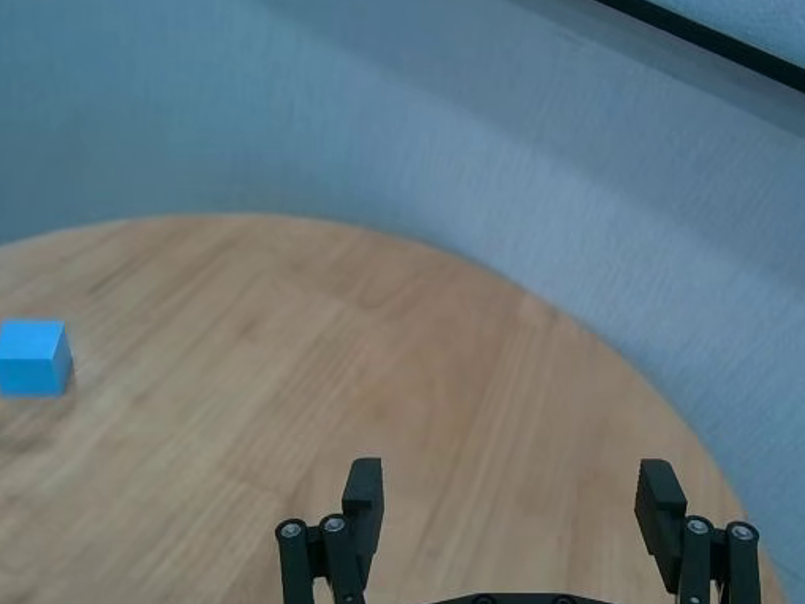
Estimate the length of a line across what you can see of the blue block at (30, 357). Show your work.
Actual size ≈ 4.2 cm
Endpoints: (30, 320), (30, 396)
Size in the image = 396 - 320 = 76 px
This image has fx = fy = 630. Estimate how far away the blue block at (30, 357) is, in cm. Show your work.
Depth = focal length · actual size / size in the image = 630 · 4.2 / 76 = 34.8 cm
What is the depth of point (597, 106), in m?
0.443
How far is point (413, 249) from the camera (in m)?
0.549
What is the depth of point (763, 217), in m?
0.418
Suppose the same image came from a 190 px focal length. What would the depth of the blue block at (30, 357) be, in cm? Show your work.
Depth = focal length · actual size / size in the image = 190 · 4.2 / 76 = 10.5 cm
